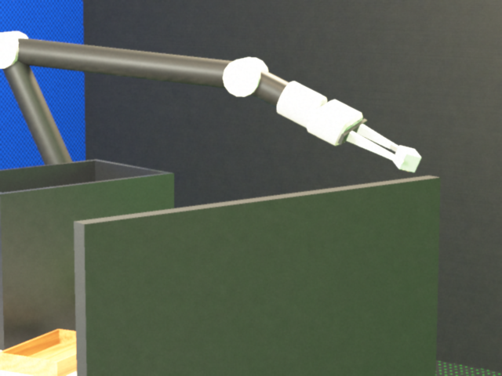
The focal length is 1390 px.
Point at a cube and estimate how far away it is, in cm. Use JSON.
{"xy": [408, 158], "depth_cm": 211.0}
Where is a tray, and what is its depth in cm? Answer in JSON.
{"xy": [42, 355], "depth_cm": 188.7}
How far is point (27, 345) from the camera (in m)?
1.877
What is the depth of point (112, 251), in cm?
144.6
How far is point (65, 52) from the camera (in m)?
2.239
